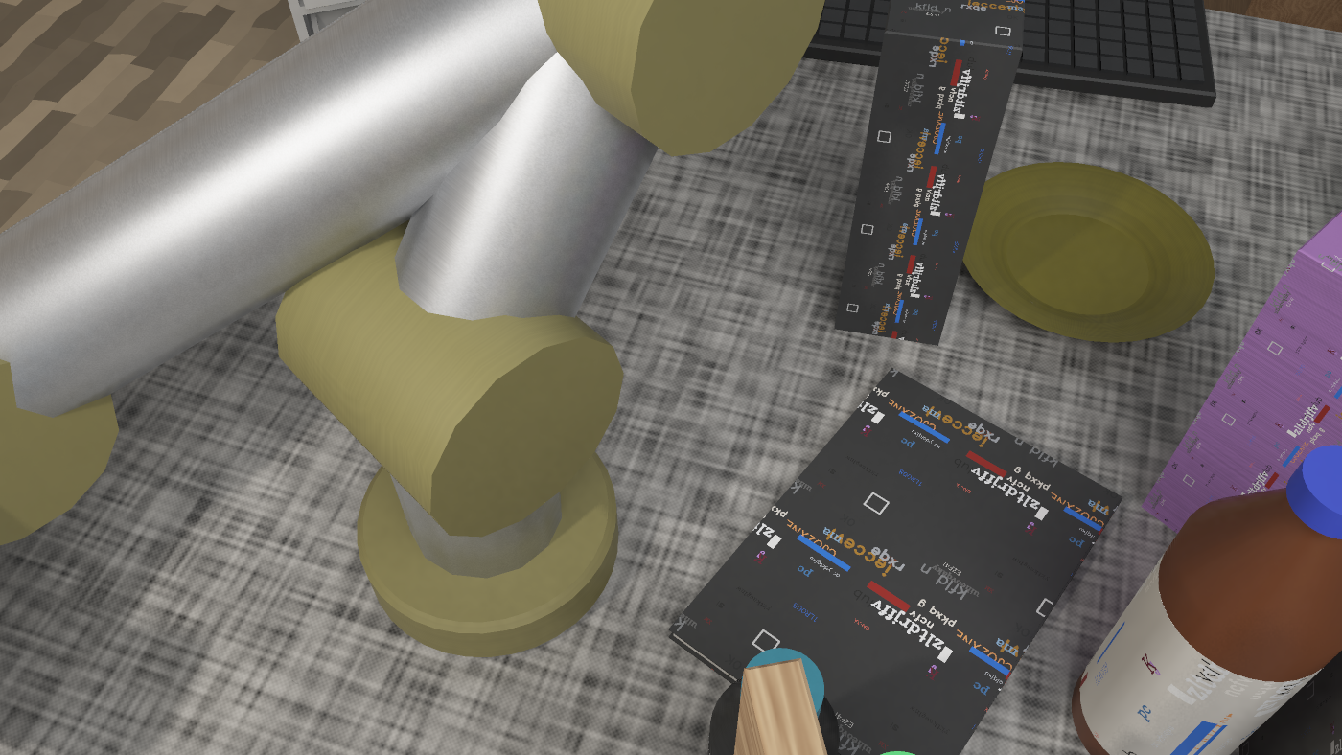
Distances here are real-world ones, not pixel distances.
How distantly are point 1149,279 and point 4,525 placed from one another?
650mm

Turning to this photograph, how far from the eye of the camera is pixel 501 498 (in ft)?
1.569

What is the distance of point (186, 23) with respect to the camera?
2323 mm

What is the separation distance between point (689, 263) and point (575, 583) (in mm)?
259

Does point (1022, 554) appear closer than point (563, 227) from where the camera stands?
No

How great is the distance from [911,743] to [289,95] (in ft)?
1.286

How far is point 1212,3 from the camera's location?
5.815ft

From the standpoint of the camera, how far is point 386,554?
571 millimetres

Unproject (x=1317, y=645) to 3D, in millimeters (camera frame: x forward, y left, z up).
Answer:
(413, -234, -97)

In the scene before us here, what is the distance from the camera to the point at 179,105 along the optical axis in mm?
2162

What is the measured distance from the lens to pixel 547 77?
0.408 meters

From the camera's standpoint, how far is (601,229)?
0.444 metres

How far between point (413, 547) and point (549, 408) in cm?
15.4

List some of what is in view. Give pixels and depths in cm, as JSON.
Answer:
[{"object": "box", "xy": [926, 161], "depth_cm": 59.0}]

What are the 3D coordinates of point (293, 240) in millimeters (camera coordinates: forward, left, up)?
(436, 144, 52)

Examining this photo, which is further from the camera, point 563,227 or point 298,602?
point 298,602

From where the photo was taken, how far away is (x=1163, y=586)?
452 mm

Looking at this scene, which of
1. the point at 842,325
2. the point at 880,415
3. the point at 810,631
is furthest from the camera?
the point at 842,325
